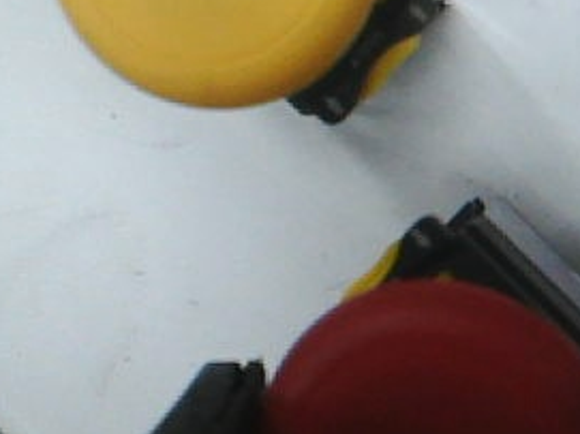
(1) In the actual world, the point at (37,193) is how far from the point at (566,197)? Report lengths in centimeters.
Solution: around 9.9 centimeters
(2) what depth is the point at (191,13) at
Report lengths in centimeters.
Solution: around 11.8 centimeters
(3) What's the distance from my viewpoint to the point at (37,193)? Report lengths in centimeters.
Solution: around 20.6 centimeters
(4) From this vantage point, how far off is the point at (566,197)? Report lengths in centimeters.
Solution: around 18.5 centimeters
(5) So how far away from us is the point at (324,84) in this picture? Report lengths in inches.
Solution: around 6.0 inches
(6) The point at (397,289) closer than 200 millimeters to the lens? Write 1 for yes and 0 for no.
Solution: 1
